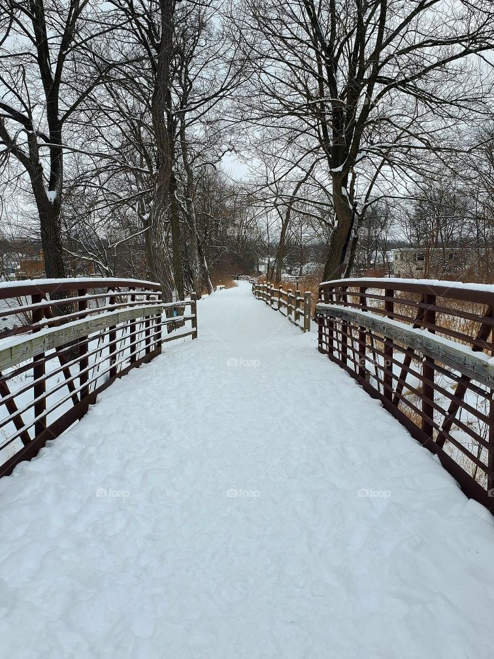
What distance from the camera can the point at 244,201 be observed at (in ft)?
42.3

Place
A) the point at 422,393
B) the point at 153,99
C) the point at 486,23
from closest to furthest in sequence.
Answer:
the point at 422,393 → the point at 486,23 → the point at 153,99

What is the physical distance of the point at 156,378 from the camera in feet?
19.9

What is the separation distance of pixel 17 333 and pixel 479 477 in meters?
5.12

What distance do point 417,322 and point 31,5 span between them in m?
9.56

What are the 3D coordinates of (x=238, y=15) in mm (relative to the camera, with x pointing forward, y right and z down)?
(9245, -204, -7450)

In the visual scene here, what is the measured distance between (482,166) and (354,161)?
295 cm

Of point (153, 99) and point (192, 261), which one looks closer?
point (153, 99)

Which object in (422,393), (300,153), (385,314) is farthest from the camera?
(300,153)

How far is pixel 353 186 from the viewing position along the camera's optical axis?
496 inches

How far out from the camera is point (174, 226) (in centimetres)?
1385

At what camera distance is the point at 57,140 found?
8.57 meters

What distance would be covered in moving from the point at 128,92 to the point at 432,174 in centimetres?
804

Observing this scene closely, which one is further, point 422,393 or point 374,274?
point 374,274

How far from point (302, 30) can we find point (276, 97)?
2.12 metres

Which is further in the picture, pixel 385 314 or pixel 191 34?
pixel 191 34

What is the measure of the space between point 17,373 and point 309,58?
998 cm

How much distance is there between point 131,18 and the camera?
970 cm

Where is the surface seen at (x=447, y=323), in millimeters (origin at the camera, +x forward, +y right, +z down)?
(10176, 5033, -153)

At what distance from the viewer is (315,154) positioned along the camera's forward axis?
12.3m

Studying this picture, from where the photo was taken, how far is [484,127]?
10.1 meters

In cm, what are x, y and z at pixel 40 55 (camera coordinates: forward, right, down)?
(813, -440, -584)

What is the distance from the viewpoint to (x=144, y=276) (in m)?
30.0
